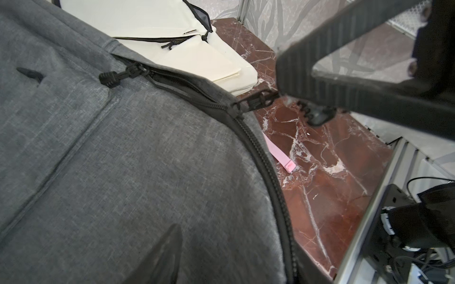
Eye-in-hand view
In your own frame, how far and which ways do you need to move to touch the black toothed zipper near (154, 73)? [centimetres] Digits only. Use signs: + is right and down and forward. (-7.0, -7.3, 10.4)
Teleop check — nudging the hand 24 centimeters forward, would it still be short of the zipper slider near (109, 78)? No.
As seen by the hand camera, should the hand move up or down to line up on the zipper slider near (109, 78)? up
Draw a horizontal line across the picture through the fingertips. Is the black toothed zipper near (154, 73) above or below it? Above.
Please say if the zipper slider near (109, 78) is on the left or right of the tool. left
